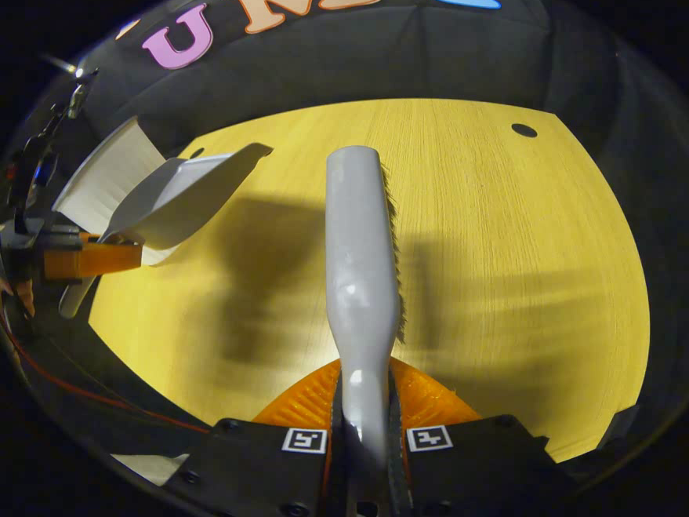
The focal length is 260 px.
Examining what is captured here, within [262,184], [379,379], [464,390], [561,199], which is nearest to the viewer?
[379,379]

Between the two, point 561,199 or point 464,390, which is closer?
point 464,390

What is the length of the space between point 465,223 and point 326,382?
0.243 m

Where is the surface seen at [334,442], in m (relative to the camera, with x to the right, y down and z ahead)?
(-0.005, 0.073, 0.069)

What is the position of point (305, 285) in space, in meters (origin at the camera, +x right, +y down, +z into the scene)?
(-0.042, 0.032, 0.274)

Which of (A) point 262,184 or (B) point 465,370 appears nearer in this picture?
(B) point 465,370

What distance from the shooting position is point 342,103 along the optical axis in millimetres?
472

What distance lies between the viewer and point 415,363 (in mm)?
209

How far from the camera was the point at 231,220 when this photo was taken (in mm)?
355

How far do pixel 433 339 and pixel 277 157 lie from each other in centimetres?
39.3

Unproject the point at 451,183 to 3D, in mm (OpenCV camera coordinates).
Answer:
(136, -112, 299)

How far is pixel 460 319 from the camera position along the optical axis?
0.219 meters

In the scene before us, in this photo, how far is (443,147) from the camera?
13.25 inches

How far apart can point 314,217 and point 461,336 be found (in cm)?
22.6

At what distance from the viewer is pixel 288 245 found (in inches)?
12.00

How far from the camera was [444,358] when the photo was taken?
0.673 feet

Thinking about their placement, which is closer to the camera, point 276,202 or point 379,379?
point 379,379

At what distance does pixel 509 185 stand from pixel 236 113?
2.132ft

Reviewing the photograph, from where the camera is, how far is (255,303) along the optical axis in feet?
0.912

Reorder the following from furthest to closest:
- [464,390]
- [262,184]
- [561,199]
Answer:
[262,184] > [561,199] > [464,390]

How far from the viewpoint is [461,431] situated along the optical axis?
60mm

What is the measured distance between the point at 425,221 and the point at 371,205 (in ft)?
0.560

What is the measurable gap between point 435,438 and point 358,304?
0.069 m
